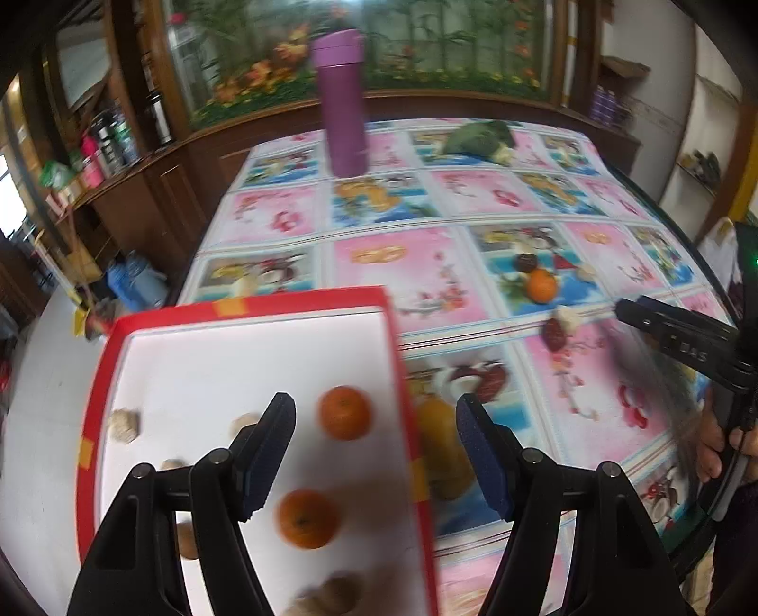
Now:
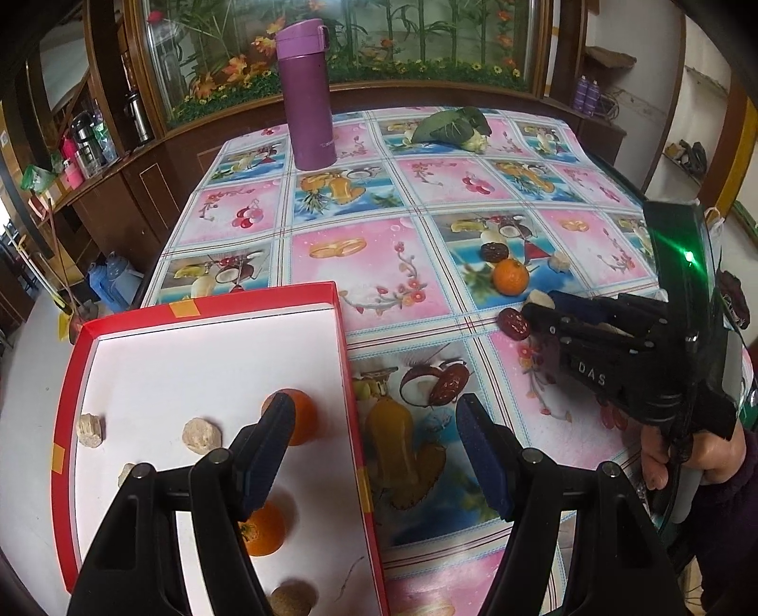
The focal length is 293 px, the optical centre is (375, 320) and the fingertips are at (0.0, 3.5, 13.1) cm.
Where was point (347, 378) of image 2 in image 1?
[397, 378]
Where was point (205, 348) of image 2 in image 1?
[248, 347]
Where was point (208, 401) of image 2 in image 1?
[255, 398]
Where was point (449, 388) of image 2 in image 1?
[490, 387]
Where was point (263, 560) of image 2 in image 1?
[314, 553]
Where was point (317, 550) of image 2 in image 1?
[366, 542]
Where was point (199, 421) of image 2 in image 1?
[248, 417]
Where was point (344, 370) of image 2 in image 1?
[394, 370]
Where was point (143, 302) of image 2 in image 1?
[180, 299]
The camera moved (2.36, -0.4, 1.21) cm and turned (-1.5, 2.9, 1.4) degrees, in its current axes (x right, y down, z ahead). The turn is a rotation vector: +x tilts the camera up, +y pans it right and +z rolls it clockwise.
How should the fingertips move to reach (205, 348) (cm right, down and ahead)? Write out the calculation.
Same point in image 1: (248, 347)
Lens distortion: too large to triangulate
Depth by eye ≈ 19.8 cm
Right of the camera ≈ -13.2 cm
Down from the camera ≈ 2.2 cm
From the fingertips = (right, down, depth) - fingertips = (-13.2, 2.2, 19.8) - (0.0, 3.5, 13.1) = (-13.2, -1.3, 6.7) cm
Between the fingers? no
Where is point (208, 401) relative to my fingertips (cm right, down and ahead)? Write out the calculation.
Same point in image 1: (255, 398)
Lens distortion: too large to triangulate
Depth by eye ≈ 17.3 cm
Right of the camera ≈ -11.5 cm
Down from the camera ≈ 5.5 cm
From the fingertips = (right, down, depth) - fingertips = (-11.5, 5.5, 17.3) - (0.0, 3.5, 13.1) = (-11.5, 2.0, 4.2) cm
Between the fingers? no
